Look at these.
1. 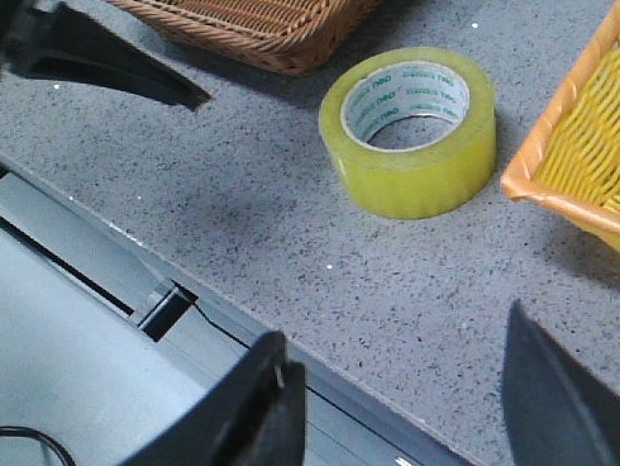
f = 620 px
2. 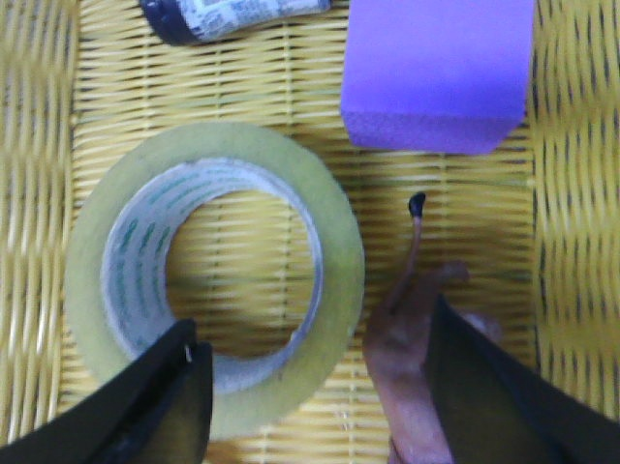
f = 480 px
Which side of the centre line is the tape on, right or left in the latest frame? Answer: left
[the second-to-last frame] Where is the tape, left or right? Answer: right
